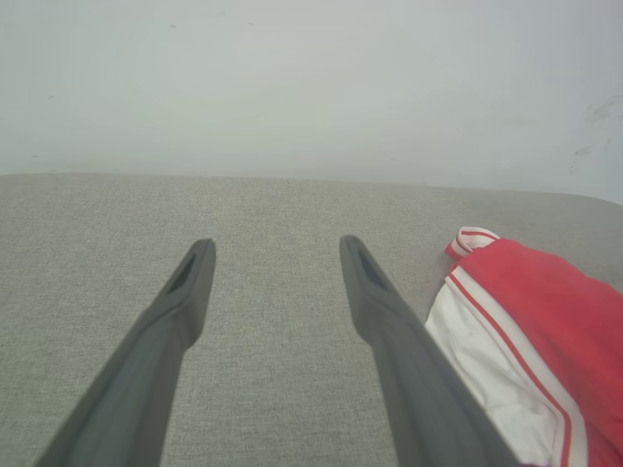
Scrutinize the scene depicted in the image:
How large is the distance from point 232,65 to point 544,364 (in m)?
0.531

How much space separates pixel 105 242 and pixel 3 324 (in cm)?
10.3

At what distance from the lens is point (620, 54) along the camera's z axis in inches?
22.88

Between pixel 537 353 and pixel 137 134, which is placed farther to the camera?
pixel 137 134

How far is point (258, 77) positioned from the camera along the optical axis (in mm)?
510

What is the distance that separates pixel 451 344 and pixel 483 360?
0.023 meters

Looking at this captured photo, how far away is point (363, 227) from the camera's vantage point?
37.1 centimetres

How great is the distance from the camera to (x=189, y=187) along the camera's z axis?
40.8 centimetres

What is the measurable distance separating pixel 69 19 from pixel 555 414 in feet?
2.265

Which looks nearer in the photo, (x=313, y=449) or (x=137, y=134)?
(x=313, y=449)

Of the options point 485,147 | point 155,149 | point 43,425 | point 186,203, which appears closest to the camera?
point 43,425

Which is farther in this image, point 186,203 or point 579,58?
point 579,58

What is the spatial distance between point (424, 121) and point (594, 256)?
0.346 m

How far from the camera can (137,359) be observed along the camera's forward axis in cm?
6.2

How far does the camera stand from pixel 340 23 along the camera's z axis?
479 mm

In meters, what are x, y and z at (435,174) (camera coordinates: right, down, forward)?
(0.262, -0.127, 0.687)

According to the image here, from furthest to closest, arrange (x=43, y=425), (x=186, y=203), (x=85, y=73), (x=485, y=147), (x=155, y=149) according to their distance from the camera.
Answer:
(x=485, y=147)
(x=155, y=149)
(x=85, y=73)
(x=186, y=203)
(x=43, y=425)

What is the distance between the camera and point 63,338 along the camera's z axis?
0.217 metres

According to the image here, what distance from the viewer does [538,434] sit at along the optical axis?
195 millimetres

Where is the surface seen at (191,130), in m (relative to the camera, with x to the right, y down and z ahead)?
(-0.214, -0.185, 0.545)

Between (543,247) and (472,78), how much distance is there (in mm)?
342

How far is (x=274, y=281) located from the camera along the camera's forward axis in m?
0.286

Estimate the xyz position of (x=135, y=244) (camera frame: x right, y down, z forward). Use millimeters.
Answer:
(-172, 11, 298)
